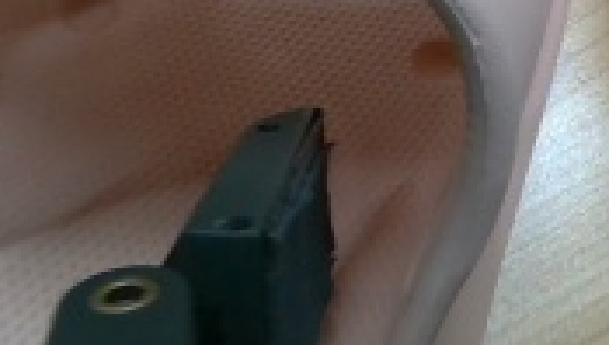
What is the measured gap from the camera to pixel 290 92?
146 millimetres

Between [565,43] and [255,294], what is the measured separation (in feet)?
0.374

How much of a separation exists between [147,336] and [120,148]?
6.8cm

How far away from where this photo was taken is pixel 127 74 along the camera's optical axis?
140 millimetres

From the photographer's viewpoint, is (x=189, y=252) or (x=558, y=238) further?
(x=558, y=238)

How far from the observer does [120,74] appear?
140 millimetres

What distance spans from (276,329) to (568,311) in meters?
0.079

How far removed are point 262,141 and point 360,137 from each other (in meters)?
0.048

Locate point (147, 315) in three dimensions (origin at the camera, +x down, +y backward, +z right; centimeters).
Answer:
(1.3, -7.3, -1.4)

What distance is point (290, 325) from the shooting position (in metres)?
0.084

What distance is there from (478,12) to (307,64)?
7.6cm

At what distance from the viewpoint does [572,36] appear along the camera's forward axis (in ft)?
0.538

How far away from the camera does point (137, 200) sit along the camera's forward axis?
5.10 inches

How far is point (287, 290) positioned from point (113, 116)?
65 millimetres

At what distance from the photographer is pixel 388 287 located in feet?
0.388

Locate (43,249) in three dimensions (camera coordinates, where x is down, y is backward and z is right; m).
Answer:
(0.011, -0.118, -0.037)

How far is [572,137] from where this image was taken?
0.153 metres

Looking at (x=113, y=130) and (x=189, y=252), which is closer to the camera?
(x=189, y=252)

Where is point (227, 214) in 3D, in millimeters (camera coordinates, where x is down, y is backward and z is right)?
(4, -82, -8)

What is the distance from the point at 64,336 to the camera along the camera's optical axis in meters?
0.072
